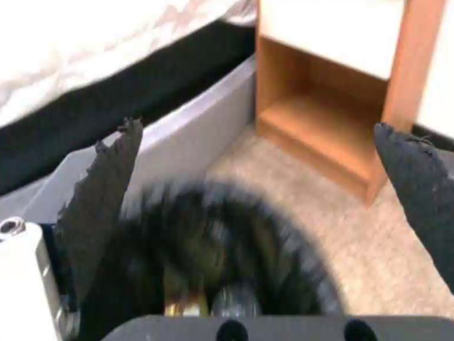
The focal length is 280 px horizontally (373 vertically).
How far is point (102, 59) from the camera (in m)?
0.554
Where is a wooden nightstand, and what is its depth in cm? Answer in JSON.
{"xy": [347, 29], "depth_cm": 62.8}
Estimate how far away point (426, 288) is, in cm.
58.3
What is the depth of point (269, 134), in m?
0.922
